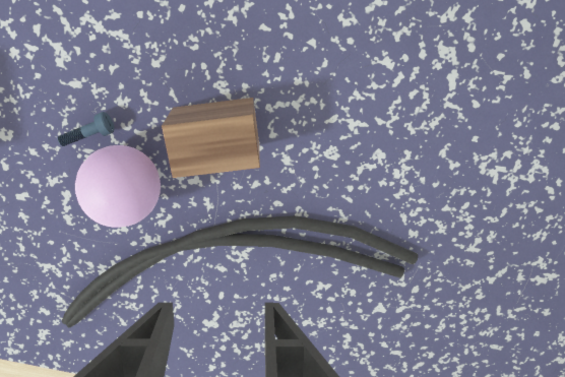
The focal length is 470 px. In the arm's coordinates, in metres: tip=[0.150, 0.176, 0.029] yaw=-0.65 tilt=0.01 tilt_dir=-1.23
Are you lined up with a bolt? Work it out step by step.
Bolt: pixel (88, 129)
Going straight down, the gripper lands at: (235, 161)
Gap right in the image ≈ -0.072 m
Gap up in the image ≈ 0.008 m
Image right, in the arm's axes = (cos(yaw), sin(yaw)) = (cos(-0.65), sin(-0.65)) = (0.796, -0.605)
Image up, in the arm's axes = (-sin(yaw), cos(yaw)) = (0.605, 0.796)
Move = gap right × image right + gap up × image up = -0.072 × (0.796, -0.605) + 0.008 × (0.605, 0.796) = (-0.052, 0.050) m
Target = tip + move = (0.150, 0.176) + (-0.052, 0.050) = (0.098, 0.226) m
Distance to move = √((-0.052)² + 0.050²) = 0.072 m
Lined up (within 0.02 m)? 0.072 ≥ 0.02, so no
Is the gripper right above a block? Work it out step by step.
Block: pixel (211, 137)
Going straight down, the gripper lands at: (235, 161)
Gap right in the image ≈ -0.010 m
Gap up in the image ≈ 0.011 m
Image right, in the arm's axes = (cos(yaw), sin(yaw)) = (cos(-0.65), sin(-0.65)) = (0.796, -0.605)
Image up, in the arm's axes = (-sin(yaw), cos(yaw)) = (0.605, 0.796)
Move = gap right × image right + gap up × image up = -0.010 × (0.796, -0.605) + 0.011 × (0.605, 0.796) = (-0.001, 0.015) m
Target = tip + move = (0.150, 0.176) + (-0.001, 0.015) = (0.149, 0.191) m
Distance to move = √((-0.001)² + 0.015²) = 0.015 m
Lined up (within 0.02 m)? 0.015 < 0.02, so yes
